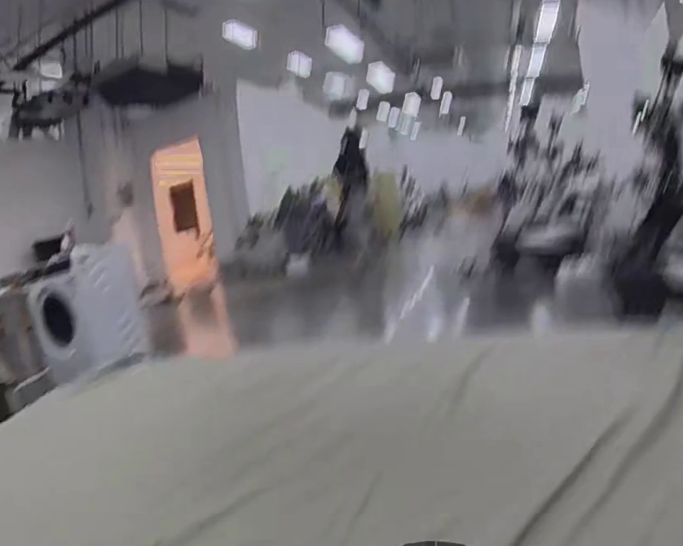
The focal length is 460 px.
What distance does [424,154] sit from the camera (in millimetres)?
7739

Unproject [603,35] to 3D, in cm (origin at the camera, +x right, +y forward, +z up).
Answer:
(326.1, 509.6, 337.2)

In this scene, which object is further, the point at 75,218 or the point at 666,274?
the point at 75,218

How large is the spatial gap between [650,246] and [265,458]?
2.451 metres

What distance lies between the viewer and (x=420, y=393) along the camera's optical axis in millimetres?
767

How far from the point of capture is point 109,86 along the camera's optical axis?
6516 millimetres

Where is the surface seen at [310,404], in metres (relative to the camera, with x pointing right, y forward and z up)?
(-0.058, 0.794, -0.228)

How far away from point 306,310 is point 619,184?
9.586ft

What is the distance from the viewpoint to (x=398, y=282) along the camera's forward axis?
4.667 metres

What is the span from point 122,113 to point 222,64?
1990 mm

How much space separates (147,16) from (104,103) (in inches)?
67.22

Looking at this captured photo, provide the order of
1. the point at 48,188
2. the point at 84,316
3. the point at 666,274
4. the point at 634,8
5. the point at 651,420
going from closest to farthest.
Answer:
the point at 651,420
the point at 666,274
the point at 84,316
the point at 634,8
the point at 48,188

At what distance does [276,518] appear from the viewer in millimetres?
479

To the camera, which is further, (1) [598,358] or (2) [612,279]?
(2) [612,279]

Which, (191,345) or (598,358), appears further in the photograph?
(191,345)

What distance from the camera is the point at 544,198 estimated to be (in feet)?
12.698

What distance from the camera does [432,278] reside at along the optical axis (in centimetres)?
455.9

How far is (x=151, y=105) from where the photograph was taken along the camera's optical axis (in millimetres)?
7588

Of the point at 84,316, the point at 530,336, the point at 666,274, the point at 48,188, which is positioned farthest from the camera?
the point at 48,188

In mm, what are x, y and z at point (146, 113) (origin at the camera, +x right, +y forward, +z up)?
(-3591, 7870, 2953)

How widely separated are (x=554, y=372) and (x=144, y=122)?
870.2cm

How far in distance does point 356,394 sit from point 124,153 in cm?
848.3

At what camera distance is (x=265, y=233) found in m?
7.268
